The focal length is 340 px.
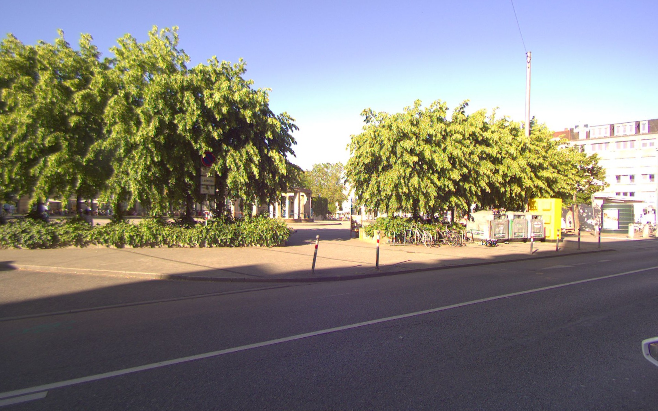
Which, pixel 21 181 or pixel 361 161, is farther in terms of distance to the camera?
pixel 361 161

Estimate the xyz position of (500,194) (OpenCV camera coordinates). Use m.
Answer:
(10.31, -0.79, 20.63)

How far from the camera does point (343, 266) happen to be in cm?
962

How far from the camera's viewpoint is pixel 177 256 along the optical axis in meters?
10.6

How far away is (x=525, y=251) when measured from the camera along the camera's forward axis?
13703 mm

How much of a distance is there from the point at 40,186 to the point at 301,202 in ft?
98.8

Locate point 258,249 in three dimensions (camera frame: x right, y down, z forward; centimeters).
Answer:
(-265, 146, 1223)

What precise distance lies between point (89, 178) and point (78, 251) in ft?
8.37

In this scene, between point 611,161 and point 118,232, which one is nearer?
point 118,232

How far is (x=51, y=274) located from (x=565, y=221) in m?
38.2

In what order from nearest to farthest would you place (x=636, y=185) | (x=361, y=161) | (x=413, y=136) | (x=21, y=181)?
(x=21, y=181) < (x=413, y=136) < (x=361, y=161) < (x=636, y=185)

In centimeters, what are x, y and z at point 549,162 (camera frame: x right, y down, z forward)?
(1354, -271, 2098)

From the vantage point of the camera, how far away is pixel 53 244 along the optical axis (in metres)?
12.2

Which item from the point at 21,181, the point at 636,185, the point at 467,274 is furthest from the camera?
the point at 636,185

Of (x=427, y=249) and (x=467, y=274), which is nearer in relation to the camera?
(x=467, y=274)

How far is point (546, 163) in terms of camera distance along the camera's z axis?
2054 cm

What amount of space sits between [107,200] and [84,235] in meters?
1.62

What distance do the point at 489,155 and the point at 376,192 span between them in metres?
7.09

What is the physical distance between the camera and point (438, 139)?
16519mm

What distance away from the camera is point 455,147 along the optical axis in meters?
15.9

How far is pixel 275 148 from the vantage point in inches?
565

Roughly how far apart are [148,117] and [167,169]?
2139 mm

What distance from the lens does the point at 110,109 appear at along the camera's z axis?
1130 cm
